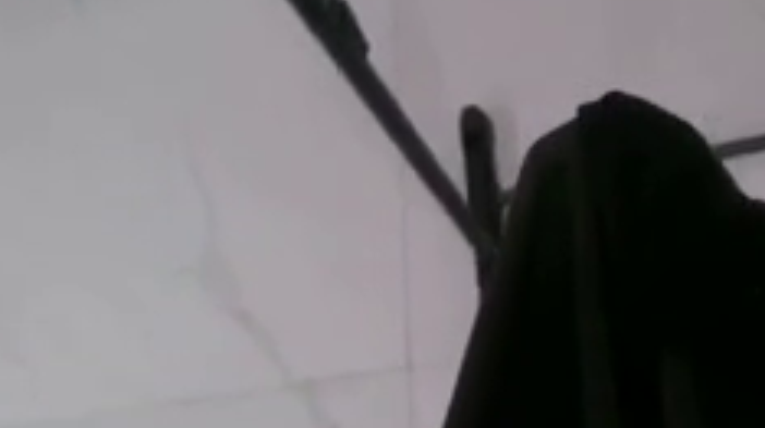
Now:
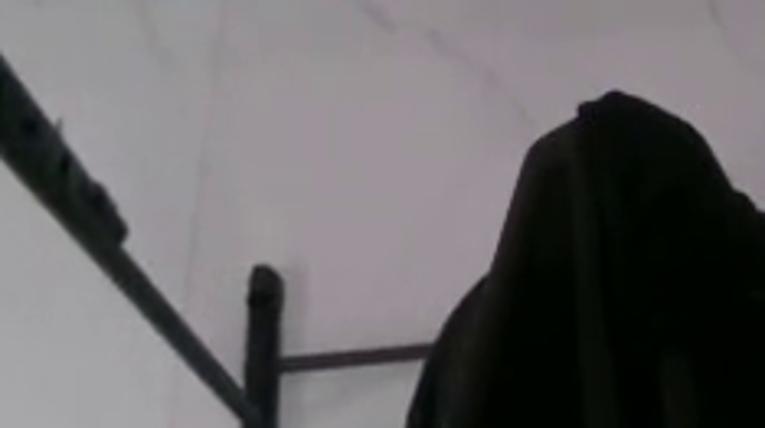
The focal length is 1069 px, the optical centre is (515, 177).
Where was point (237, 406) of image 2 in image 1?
[470, 234]
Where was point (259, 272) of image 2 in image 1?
[468, 114]
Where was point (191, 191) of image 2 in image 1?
[389, 51]
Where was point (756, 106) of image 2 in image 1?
out of view
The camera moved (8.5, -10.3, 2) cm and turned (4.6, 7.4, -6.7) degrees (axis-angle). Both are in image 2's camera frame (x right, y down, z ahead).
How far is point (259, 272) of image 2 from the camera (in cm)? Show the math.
In image 1: (468, 114)
Lens distortion: small
Without the rotation = (468, 114) rotated by (-4.6, -7.4, 6.7) degrees = (331, 186)
Parallax in y = 186 − 272 = -86 px
Pixels from centre = 186 − 177 = 9 px
Depth = (focal length × move down − pixels from centre × move ahead) ÷ parallax = (1069 × (-10.3) − 9 × 2) ÷ (-86) = (-11010.7 − 18) ÷ (-86) = -11028.7 ÷ (-86) = 128.2 cm
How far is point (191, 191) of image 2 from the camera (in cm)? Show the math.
In image 1: (389, 51)
Lens distortion: small
Without the rotation = (389, 51) rotated by (-4.6, -7.4, 6.7) degrees = (259, 113)
Parallax in y = 113 − 191 = -78 px
Pixels from centre = 113 − 177 = -64 px
Depth = (focal length × move down − pixels from centre × move ahead) ÷ parallax = (1069 × (-10.3) − (-64) × 2) ÷ (-78) = (-11010.7 − (-128)) ÷ (-78) = -10882.7 ÷ (-78) = 139.5 cm
